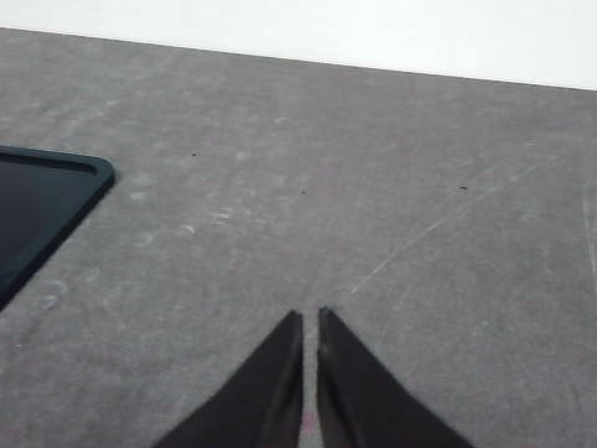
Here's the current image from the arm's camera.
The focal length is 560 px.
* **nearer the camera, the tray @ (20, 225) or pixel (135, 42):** tray @ (20, 225)
